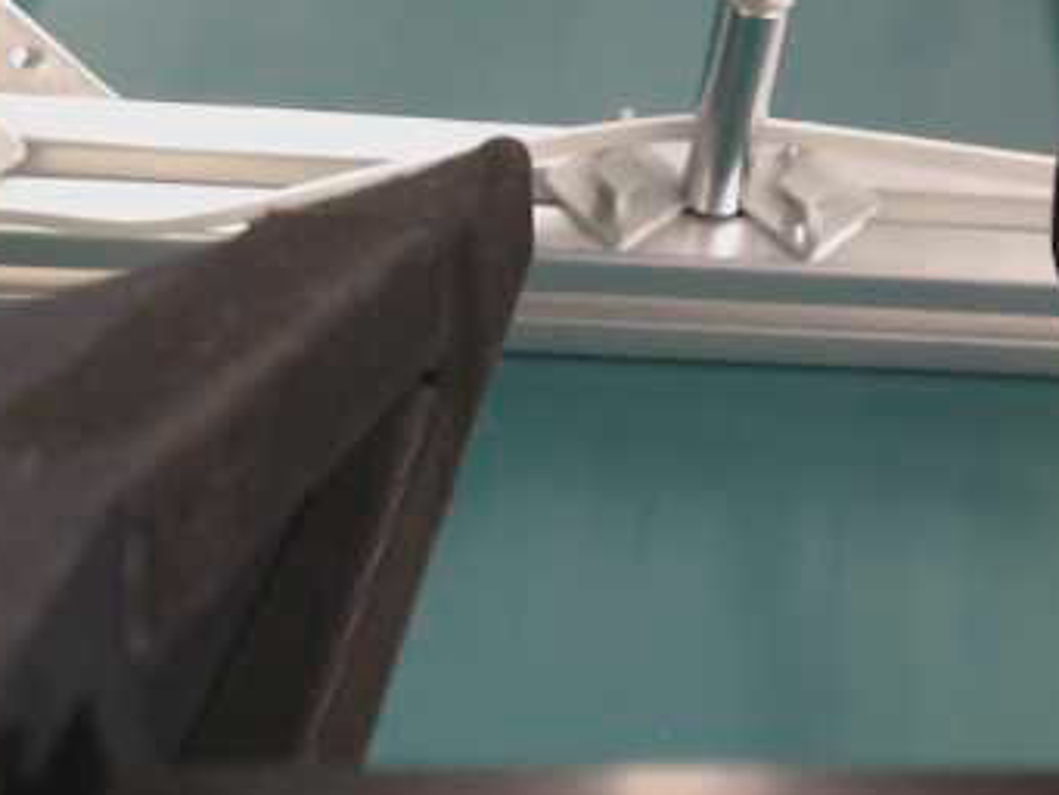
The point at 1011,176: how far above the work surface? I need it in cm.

2.9

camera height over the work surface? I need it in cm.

30.1

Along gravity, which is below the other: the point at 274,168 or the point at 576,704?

point at 576,704

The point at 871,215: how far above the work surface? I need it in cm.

3.1

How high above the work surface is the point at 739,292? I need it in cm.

2.1

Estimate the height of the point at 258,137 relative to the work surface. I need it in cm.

2.8

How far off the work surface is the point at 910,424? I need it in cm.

0.0

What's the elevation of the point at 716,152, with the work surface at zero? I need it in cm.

4.6

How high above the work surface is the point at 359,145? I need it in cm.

2.8

